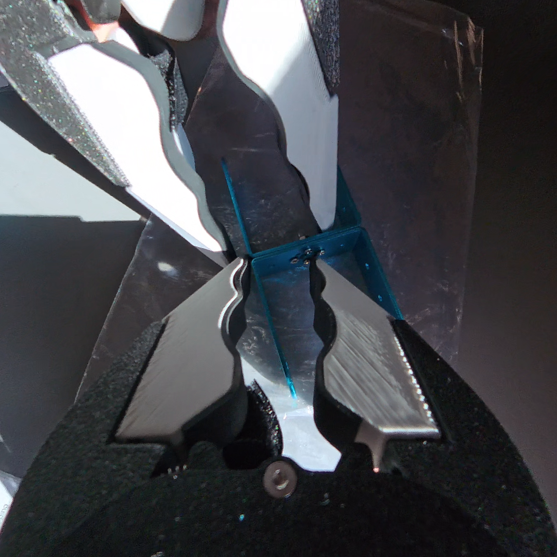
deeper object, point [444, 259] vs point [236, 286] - point [444, 259]
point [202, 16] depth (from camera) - 11.3 centimetres
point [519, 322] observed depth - 15.1 centimetres
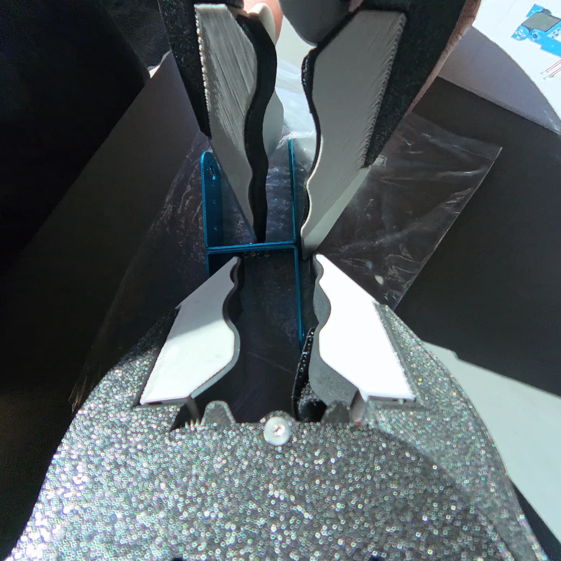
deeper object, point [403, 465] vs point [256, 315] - point [256, 315]
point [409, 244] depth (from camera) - 14.2 centimetres
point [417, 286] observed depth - 14.1 centimetres
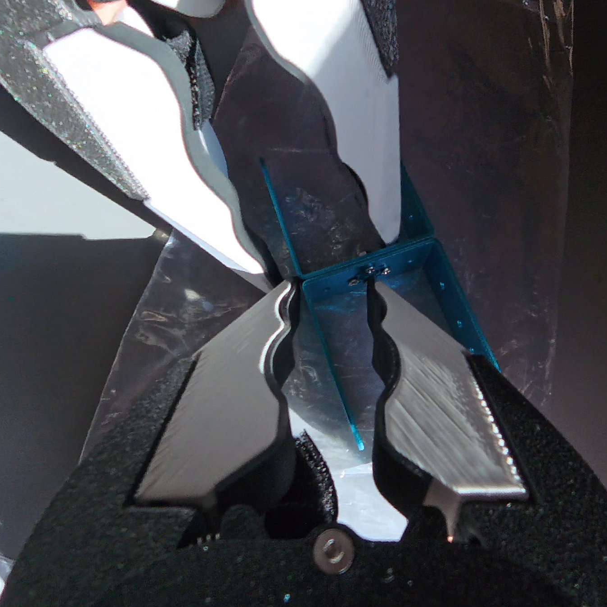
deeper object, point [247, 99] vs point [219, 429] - point [247, 99]
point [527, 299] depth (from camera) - 15.2 centimetres
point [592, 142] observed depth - 17.0 centimetres
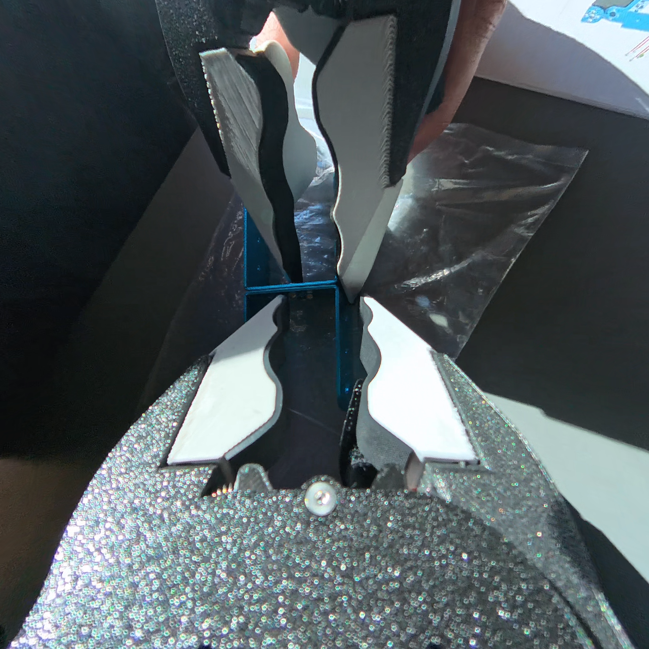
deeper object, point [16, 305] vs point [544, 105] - point [16, 305]
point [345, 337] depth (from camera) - 14.4 centimetres
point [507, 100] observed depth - 13.4 centimetres
